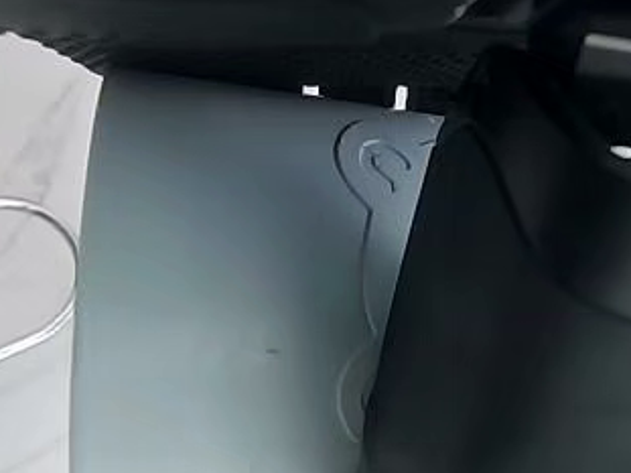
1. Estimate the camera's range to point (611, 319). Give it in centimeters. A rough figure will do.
I'd say 5 centimeters.
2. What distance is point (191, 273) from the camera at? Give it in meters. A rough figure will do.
Depth: 0.09 meters.
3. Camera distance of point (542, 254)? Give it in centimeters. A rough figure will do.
6 centimeters from the camera.
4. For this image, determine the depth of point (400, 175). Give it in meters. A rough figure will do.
It's roughly 0.09 meters from the lens.
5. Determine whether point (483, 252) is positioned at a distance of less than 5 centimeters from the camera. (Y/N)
N
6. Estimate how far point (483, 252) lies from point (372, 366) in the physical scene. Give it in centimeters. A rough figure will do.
Just about 4 centimeters.
